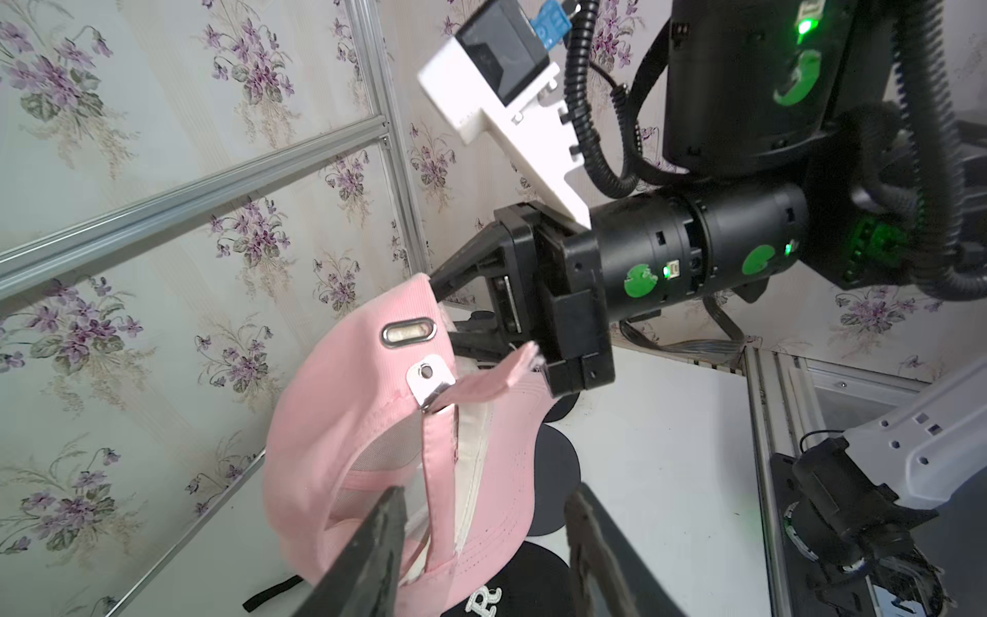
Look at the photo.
the pink cap at (342, 428) left-right relation to gripper	left
TCP approach distance the pink cap at (342, 428)	43 mm
